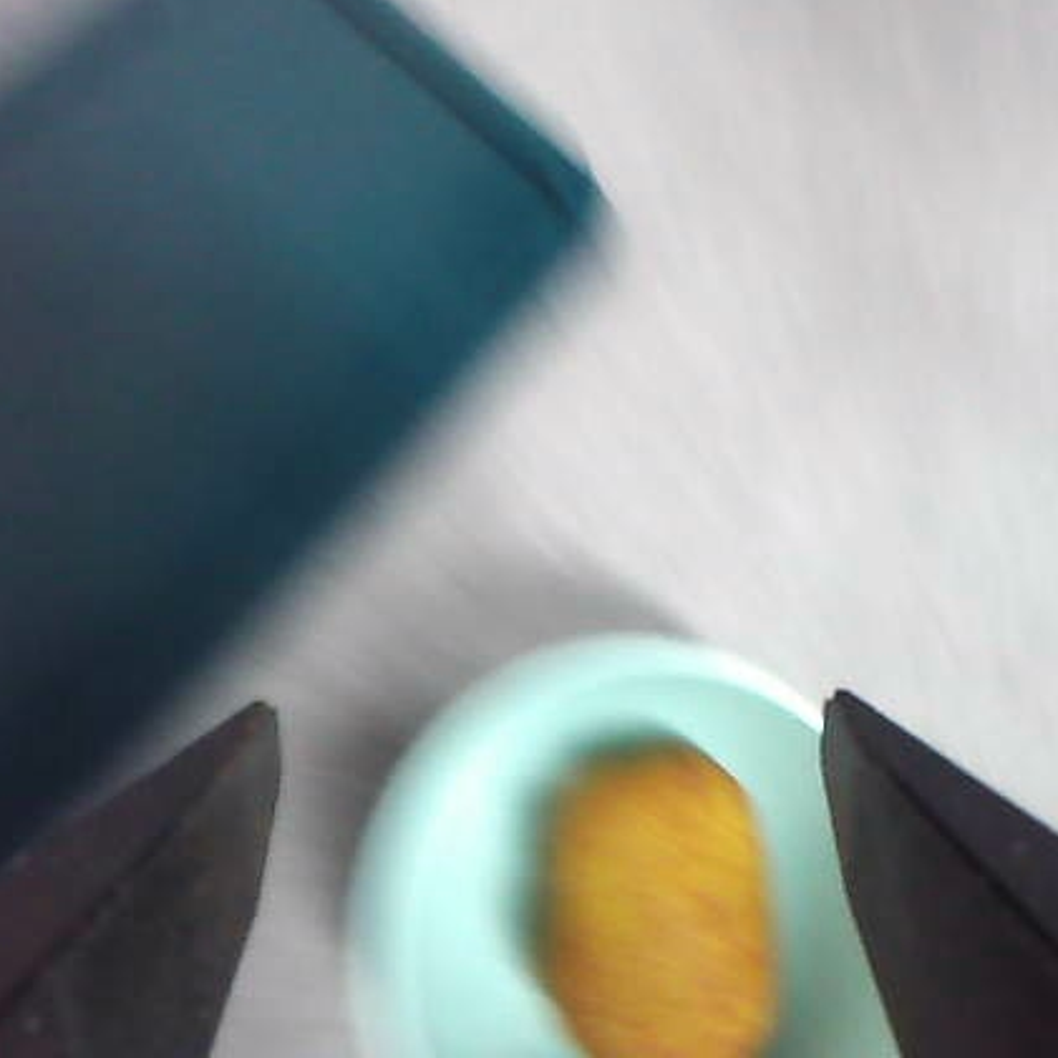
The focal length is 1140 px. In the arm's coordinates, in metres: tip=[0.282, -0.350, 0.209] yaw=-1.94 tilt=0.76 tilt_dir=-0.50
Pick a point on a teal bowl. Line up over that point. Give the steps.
Teal bowl: pixel (444, 976)
Going straight down, the gripper lands at: (478, 843)
Offset right in the image ~ -0.008 m
Offset up in the image ~ -0.030 m
Image right, in the arm's axes = (cos(yaw), sin(yaw)) = (cos(-1.94), sin(-1.94)) = (-0.361, -0.933)
Image up, in the arm's axes = (-sin(yaw), cos(yaw)) = (0.933, -0.361)
Move = offset right * image right + offset up * image up = -0.008 * (-0.361, -0.933) + (-0.030) * (0.933, -0.361) = (-0.025, 0.018) m
Goal = tip + move = (0.282, -0.350) + (-0.025, 0.018) = (0.257, -0.332) m
Distance to move = sqrt((-0.025)**2 + 0.018**2) = 0.031 m
Lined up to begin with (within 0.02 m)? 0.031 >= 0.02, so no
